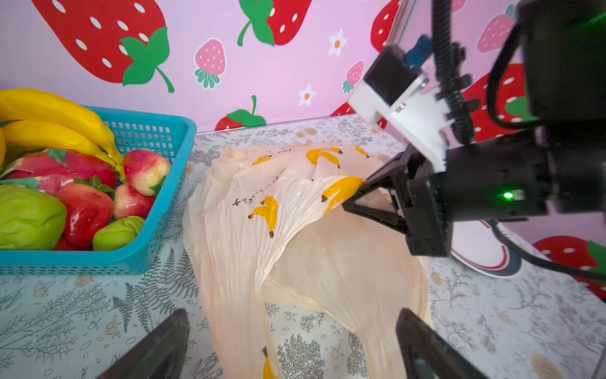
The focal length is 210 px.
In the left-right direction, how far is the teal basket near (161,133) from the fingers?
(1) 23 centimetres to the left
(2) 23 centimetres to the right
Answer:
1
quick one: wrist camera frame, up or down for the fingers to point at the teal basket near (161,133)
(1) up
(2) down
Answer:
1
how far ahead along the gripper direction is the teal basket near (161,133)
(1) 7 centimetres
(2) 15 centimetres
(3) 32 centimetres
(4) 3 centimetres
Answer:
3
After going 20 centimetres forward, am I still short of the plastic bag near (268,190)?
(1) No
(2) Yes
Answer:
1
Identify whether the plastic bag near (268,190) is left or right of the gripper in the image.
(1) left
(2) right
Answer:
1
